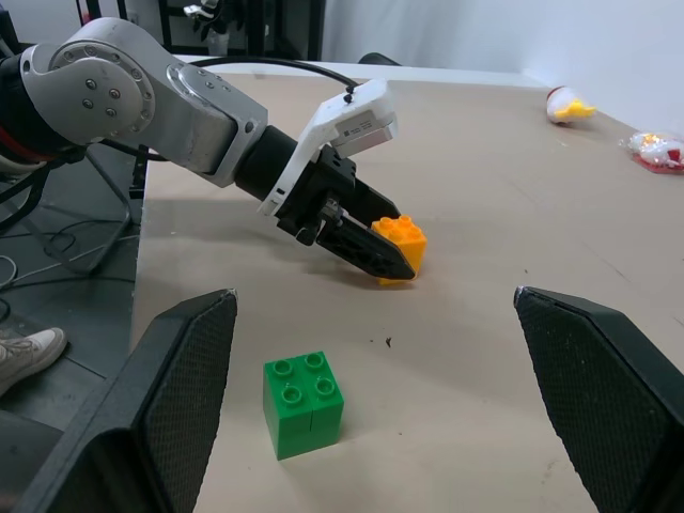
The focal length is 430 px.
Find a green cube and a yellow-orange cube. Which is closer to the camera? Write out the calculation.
Green cube: at (305, 404), depth ≈ 18.5 cm
Yellow-orange cube: at (404, 237), depth ≈ 30.0 cm
Comparison: 18.5 < 30.0
Answer: green cube
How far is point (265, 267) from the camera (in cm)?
30.9
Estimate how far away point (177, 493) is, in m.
0.065
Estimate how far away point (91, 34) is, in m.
0.214
